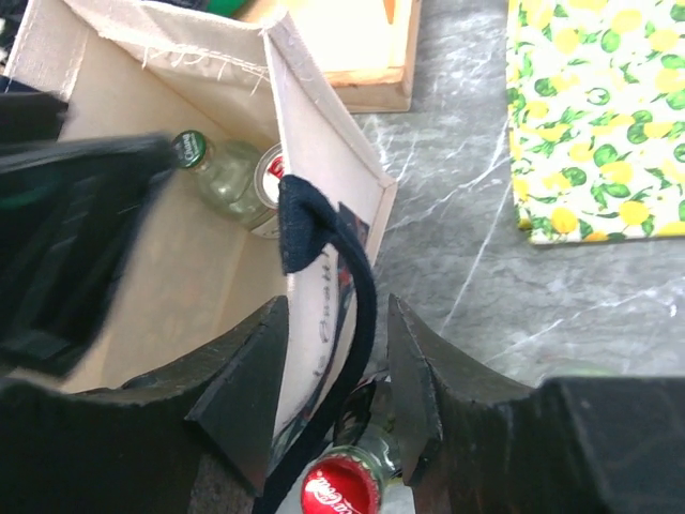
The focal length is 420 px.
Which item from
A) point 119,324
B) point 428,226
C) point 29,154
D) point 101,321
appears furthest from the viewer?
point 428,226

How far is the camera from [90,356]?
11.00 inches

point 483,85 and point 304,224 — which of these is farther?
point 483,85

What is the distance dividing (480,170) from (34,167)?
0.353 meters

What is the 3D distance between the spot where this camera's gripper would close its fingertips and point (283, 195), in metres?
0.045

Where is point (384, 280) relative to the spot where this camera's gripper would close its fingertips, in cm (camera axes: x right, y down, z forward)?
(3.7, 0.5, 25.0)

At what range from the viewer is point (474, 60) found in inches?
16.24

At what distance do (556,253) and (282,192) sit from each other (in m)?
0.293

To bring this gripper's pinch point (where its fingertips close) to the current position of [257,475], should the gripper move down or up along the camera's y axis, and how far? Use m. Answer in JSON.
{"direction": "down", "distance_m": 0.037}

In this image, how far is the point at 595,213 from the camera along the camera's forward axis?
1.124 ft

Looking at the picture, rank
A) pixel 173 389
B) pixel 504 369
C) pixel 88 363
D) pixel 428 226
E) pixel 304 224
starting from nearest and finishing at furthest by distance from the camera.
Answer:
pixel 173 389 < pixel 304 224 < pixel 88 363 < pixel 504 369 < pixel 428 226

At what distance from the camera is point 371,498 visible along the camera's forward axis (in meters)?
0.143

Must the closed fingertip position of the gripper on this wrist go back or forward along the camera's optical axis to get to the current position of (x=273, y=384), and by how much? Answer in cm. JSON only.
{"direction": "back", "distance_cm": 2.6}

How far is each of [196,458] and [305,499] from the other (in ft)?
0.314

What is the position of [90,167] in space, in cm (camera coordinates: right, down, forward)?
(-7.8, -2.6, 12.5)

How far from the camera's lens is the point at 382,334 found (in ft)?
1.280

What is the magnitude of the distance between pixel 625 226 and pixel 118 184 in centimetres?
35.9

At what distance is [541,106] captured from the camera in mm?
380

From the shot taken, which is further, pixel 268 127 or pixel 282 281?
pixel 282 281

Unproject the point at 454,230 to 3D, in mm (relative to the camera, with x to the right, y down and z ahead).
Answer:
(96, -22, 390)

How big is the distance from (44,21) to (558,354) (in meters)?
0.410

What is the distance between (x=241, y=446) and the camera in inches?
3.55

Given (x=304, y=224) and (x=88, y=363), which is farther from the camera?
(x=88, y=363)

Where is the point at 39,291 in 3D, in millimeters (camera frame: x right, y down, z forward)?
(-88, 10, 117)

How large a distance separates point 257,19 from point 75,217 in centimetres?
44.0

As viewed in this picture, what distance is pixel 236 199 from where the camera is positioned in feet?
1.018

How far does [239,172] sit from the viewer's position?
30.2 centimetres
